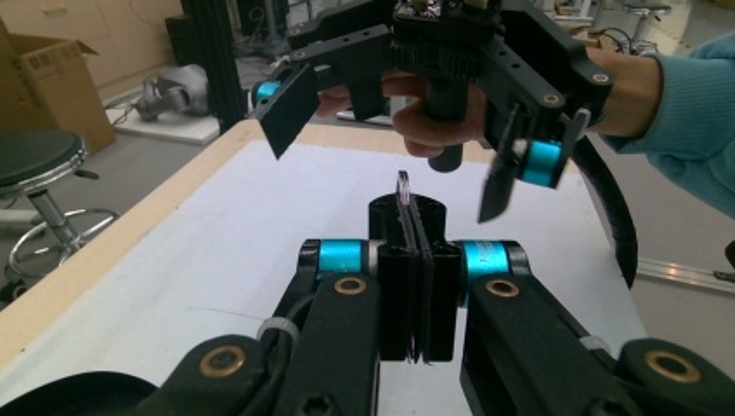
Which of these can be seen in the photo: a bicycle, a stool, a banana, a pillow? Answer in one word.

Stool

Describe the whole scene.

A black gripper with bright blue parts reaches over a table covered with a white sheet, holding something thin and clear between its jaws. Across from it, a person in a light blue sleeve holds a second black gripper device. A round stool and a cardboard box stand on the floor to the left.

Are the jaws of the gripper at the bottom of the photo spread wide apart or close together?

Close together

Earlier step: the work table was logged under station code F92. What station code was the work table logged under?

F92

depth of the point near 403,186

It's roughly 5 inches from the lens.

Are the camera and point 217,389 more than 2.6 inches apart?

no

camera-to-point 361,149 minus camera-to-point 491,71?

It's 18 inches deeper.

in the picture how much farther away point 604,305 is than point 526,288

Roughly 11 inches.

